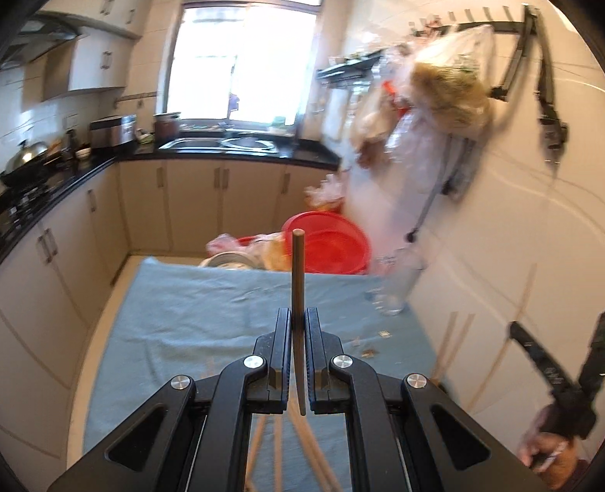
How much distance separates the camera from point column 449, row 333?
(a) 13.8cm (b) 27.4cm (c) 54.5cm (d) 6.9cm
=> (c)
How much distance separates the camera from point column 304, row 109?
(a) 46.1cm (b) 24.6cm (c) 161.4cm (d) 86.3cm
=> (c)
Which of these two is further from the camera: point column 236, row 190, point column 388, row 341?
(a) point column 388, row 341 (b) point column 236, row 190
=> (b)
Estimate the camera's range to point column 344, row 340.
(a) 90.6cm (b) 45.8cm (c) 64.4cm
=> (b)
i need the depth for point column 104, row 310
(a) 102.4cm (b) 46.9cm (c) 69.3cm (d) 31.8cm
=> (a)
